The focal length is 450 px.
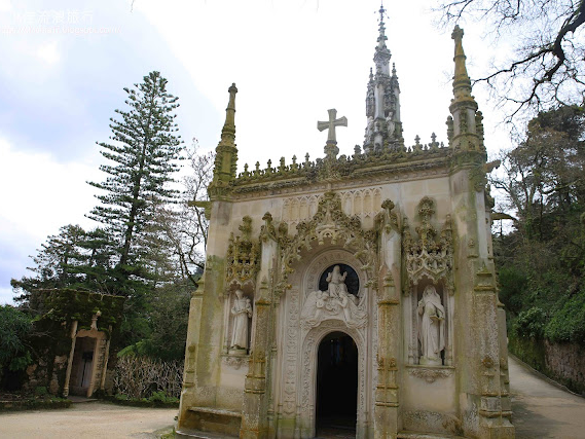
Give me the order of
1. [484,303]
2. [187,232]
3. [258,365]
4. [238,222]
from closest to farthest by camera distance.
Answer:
[484,303], [258,365], [238,222], [187,232]

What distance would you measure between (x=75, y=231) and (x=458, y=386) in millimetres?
29683

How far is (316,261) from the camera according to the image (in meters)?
11.1

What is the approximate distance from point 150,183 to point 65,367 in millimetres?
15323

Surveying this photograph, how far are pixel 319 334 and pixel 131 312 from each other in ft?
67.2

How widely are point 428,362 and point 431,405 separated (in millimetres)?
817

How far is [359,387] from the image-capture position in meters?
9.77

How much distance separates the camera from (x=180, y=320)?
2182 cm

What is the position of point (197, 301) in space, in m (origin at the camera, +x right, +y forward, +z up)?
(-2.43, 11.62, -2.12)

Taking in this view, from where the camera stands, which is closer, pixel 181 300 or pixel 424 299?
pixel 424 299

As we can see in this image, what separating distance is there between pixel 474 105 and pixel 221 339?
27.0ft

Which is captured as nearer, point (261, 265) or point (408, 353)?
point (408, 353)

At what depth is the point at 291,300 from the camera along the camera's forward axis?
35.9 feet

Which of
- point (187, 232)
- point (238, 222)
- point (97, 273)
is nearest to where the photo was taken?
point (238, 222)

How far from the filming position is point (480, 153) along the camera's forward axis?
9.43 meters

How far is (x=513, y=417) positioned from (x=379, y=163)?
717 cm

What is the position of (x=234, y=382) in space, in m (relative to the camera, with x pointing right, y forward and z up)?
(-1.39, 10.87, -3.95)

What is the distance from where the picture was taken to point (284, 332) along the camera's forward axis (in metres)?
10.7

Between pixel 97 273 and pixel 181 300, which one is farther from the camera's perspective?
pixel 97 273

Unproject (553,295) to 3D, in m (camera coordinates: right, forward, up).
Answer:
(12.36, 20.78, -3.60)

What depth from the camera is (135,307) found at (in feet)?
93.5

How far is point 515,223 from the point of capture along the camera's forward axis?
90.6 feet

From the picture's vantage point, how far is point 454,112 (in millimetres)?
10045
